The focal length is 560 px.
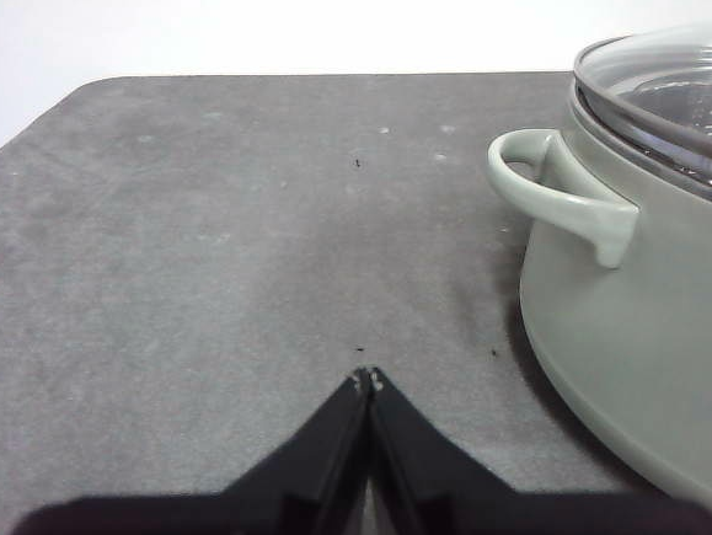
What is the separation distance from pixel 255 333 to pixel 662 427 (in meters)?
0.204

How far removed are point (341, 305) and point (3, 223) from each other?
27.6 centimetres

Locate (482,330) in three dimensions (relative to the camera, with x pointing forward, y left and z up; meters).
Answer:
(0.315, -0.072, -0.036)

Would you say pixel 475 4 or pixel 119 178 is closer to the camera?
pixel 119 178

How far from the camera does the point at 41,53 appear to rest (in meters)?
0.726

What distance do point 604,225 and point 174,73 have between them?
68.7 centimetres

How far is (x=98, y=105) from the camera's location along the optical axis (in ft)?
2.146

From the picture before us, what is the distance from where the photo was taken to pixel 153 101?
658 millimetres

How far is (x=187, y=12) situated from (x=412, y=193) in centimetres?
43.6

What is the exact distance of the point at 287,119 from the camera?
1.969 feet

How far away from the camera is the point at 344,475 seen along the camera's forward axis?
0.093 m

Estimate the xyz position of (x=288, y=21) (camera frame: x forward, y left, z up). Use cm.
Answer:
(70.9, 8.5, 30.9)

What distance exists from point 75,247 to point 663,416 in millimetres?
369

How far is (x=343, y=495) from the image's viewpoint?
9.2cm

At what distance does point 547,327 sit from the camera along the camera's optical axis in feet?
0.800

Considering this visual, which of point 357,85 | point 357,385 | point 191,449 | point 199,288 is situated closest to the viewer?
point 357,385

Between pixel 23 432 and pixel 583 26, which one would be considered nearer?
pixel 23 432

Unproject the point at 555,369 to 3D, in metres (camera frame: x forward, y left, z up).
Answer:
(0.242, -0.087, -0.045)

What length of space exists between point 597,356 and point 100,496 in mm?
209

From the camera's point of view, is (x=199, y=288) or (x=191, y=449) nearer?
(x=191, y=449)

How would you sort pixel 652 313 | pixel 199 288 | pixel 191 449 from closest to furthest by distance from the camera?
1. pixel 652 313
2. pixel 191 449
3. pixel 199 288

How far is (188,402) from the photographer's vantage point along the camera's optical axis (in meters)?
0.275

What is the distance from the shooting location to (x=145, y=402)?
0.275 meters
